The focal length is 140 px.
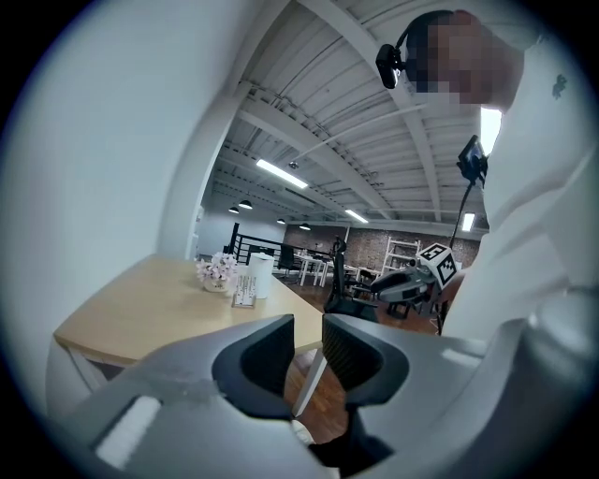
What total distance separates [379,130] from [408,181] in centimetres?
153.8

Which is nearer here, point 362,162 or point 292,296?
point 292,296

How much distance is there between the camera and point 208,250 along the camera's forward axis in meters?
3.836

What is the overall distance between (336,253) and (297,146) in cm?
177.8

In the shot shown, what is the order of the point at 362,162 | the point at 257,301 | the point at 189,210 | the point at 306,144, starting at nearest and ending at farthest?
1. the point at 257,301
2. the point at 189,210
3. the point at 306,144
4. the point at 362,162

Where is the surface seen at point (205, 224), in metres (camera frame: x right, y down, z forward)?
(-2.871, -0.474, 3.755)

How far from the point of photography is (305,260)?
370.0 cm

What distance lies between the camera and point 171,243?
1021 millimetres

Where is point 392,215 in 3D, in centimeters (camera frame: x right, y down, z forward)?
(296.2, -81.9, 409.7)

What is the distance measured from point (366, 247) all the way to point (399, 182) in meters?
2.388

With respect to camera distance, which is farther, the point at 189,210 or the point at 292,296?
the point at 189,210

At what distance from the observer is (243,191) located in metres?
4.114

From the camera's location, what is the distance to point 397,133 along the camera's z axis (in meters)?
1.545

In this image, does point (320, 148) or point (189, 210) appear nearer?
point (189, 210)

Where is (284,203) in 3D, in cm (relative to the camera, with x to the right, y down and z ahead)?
(-57.6, -124.8, 460.5)

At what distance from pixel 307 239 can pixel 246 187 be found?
2.610m

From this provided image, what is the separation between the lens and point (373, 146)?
6.498ft

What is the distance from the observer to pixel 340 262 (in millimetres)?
1448

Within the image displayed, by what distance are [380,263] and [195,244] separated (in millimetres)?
4708

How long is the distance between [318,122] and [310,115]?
6.70 inches

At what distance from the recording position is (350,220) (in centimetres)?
485.1

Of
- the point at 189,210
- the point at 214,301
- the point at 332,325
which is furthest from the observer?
the point at 189,210

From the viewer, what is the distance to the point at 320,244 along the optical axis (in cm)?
477.3
